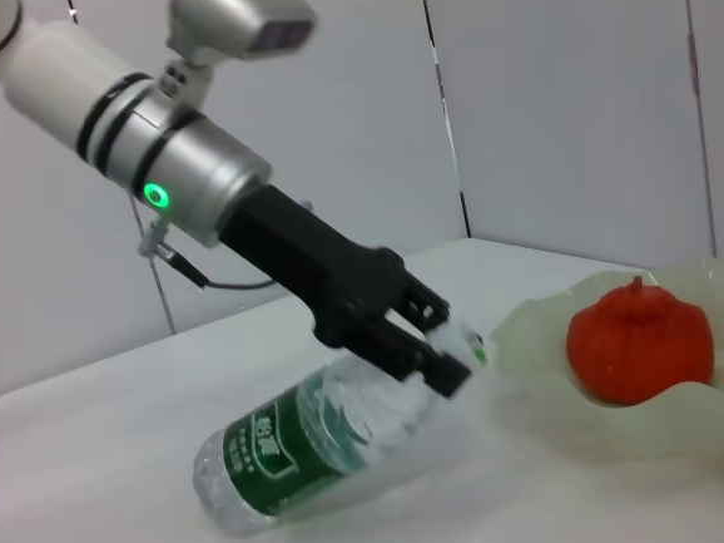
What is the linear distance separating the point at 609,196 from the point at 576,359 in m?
0.29

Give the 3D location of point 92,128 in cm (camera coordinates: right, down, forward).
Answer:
(-12.8, -6.8, 36.5)

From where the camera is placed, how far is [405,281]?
1.268 ft

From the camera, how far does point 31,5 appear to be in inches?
28.98

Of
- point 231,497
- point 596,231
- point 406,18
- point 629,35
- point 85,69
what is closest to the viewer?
point 85,69

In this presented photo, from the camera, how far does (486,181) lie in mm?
912

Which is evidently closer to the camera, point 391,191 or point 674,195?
point 674,195

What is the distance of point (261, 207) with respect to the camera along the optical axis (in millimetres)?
369

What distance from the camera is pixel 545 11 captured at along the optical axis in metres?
0.72

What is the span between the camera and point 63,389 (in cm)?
76.2

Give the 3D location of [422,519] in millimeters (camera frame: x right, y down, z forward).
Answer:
(33, 134, 411)

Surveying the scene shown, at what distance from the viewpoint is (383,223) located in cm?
94.6

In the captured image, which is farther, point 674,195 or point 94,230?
point 94,230

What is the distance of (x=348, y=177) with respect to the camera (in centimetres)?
91.4

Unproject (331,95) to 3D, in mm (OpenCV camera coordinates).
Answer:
(-36, -204, 884)

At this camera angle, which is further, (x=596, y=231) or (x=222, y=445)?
(x=596, y=231)

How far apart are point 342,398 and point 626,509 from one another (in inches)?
6.02

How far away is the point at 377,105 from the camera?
35.81 inches

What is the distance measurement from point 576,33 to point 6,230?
0.59 metres

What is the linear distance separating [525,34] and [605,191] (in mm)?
177

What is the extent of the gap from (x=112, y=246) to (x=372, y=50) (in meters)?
0.37

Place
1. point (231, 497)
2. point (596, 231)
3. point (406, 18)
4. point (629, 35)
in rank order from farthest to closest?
point (406, 18) → point (596, 231) → point (629, 35) → point (231, 497)

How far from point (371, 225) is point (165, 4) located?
339 millimetres
